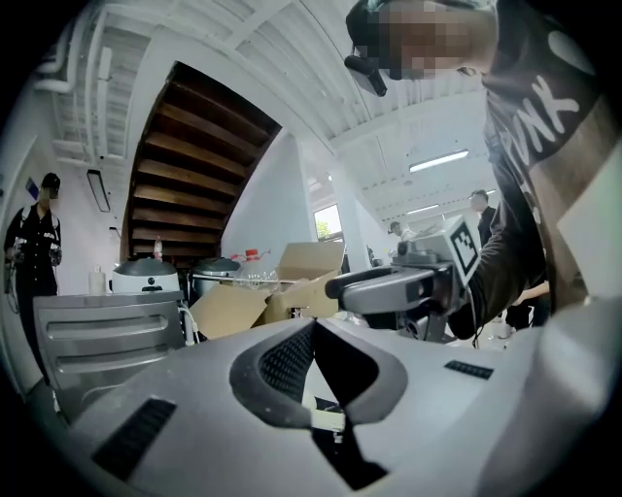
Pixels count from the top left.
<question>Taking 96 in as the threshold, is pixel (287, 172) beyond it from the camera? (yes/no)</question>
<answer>no</answer>
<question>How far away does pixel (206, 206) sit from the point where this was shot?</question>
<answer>about 157.2 cm</answer>
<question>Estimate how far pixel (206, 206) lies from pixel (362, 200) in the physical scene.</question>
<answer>about 338.0 cm</answer>
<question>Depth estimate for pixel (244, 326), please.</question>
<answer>about 42.4 cm</answer>
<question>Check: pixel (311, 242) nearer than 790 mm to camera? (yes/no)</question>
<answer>no</answer>
